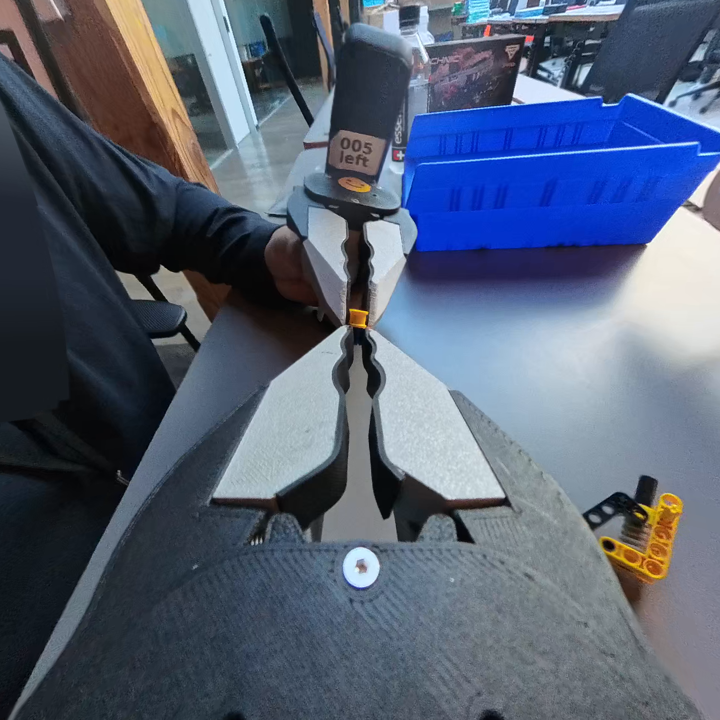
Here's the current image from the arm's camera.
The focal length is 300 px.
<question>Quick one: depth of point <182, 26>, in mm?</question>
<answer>Maybe 3243 mm.</answer>
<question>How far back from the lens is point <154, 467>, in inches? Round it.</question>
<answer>Its depth is about 9 in.</answer>
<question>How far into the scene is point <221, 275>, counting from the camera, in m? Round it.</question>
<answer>Maybe 0.35 m.</answer>
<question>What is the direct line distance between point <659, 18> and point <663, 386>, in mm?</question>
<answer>Somewhere around 1659 mm.</answer>
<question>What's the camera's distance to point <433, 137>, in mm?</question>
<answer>I'd say 448 mm.</answer>
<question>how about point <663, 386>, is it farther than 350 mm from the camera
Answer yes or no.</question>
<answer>no</answer>
